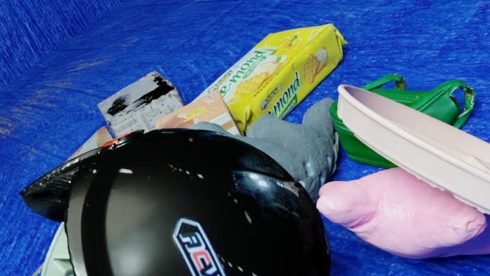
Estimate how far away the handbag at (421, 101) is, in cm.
78.6
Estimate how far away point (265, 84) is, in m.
1.04
